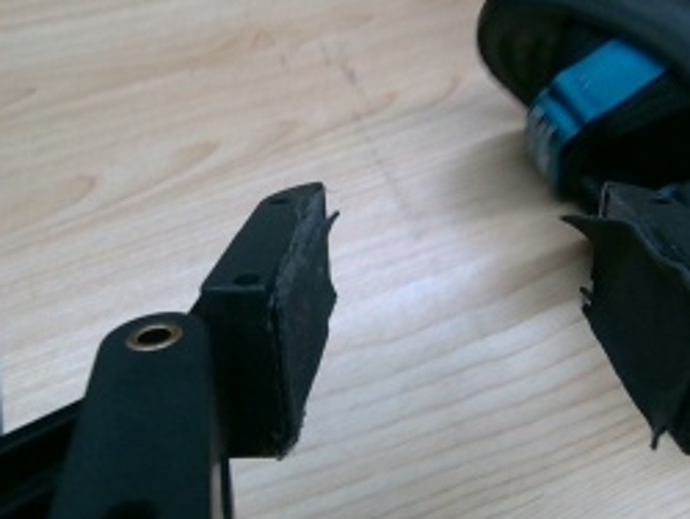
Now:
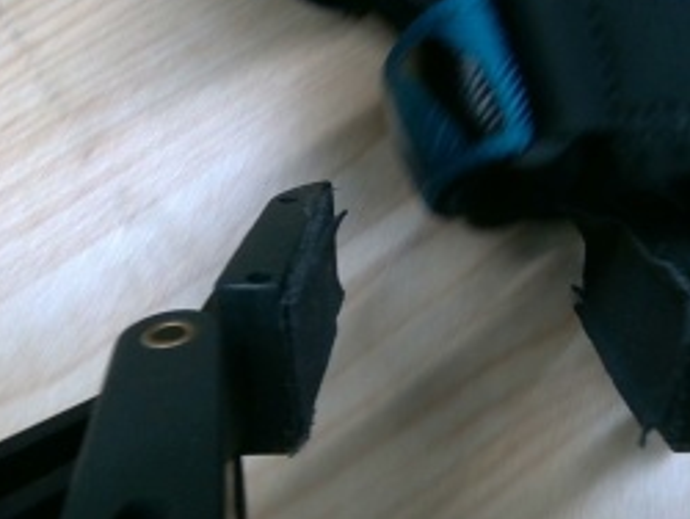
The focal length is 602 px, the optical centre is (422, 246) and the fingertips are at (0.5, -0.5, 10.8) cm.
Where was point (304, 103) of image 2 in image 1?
[531, 237]
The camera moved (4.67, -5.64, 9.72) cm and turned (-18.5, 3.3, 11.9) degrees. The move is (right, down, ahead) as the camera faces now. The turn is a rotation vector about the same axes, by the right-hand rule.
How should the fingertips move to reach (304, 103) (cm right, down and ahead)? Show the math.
Match in image 1: (531, 237)
Lens distortion: small
Without the rotation = (531, 237) rotated by (18.5, -3.3, -11.9) degrees = (476, 16)
Disparity in x = 476 - 304 = 172 px
Pixels from centre = 476 - 422 = 54 px
Depth = (focal length * move right - pixels from centre * move ahead) / disparity = (602 * 4.67 - 54 * 9.72) / 172 = (2811.34 - 524.88) / 172 = 2286.46 / 172 = 13.3 cm
Right of the camera = (x - centre x) * depth / focal length = (304 - 422) * 13.3 / 602 = -2.6 cm
Down from the camera = (y - centre y) * depth / focal length = (103 - 246) * 13.3 / 602 = -3.2 cm
From the fingertips = (right, down, depth) - fingertips = (-2.6, -3.2, 13.3) - (0.5, -0.5, 10.8) = (-3.1, -2.7, 2.5) cm
Between the fingers? no
